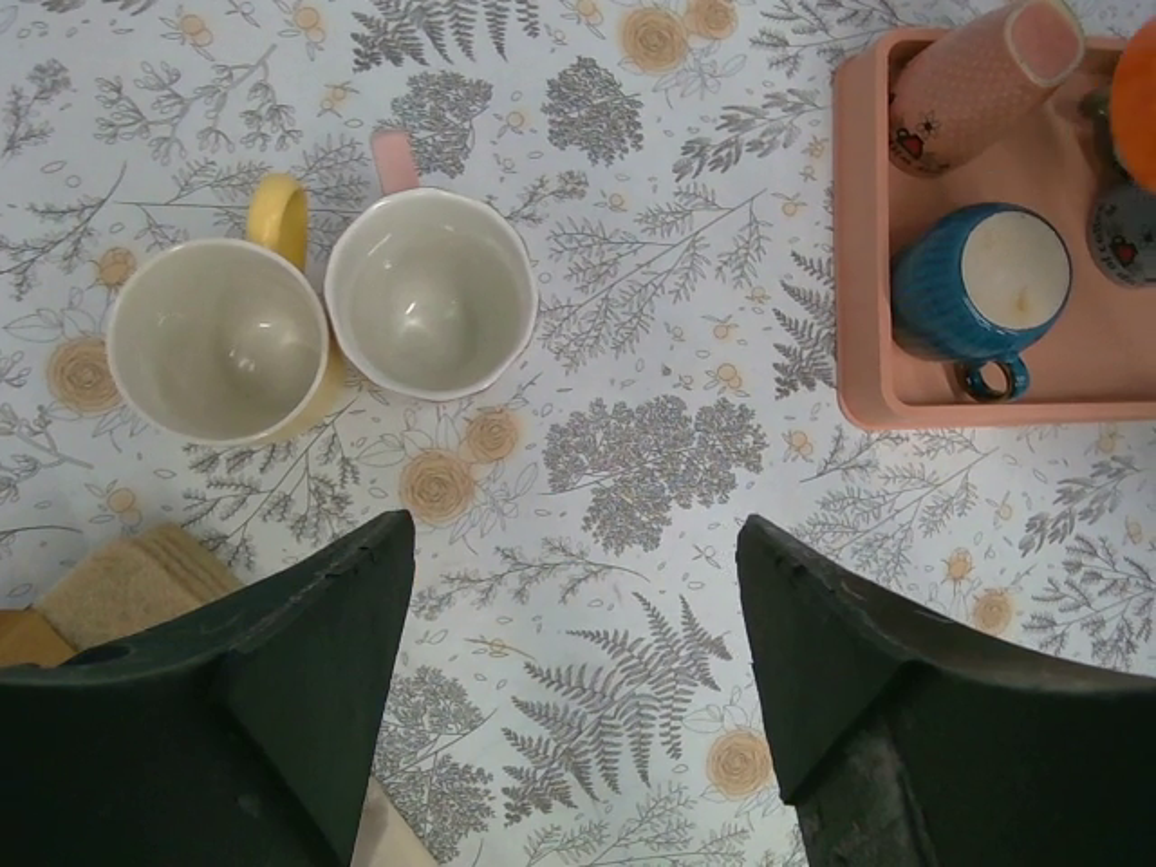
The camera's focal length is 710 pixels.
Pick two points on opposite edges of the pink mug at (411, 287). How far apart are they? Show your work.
True size ≈ 8.0 cm
Endpoints: (351, 358), (483, 203)
Size in pixels = √((483 - 351)² + (358 - 203)²) = 204 px
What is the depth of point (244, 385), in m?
0.360
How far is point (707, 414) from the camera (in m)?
0.411
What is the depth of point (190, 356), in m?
0.318
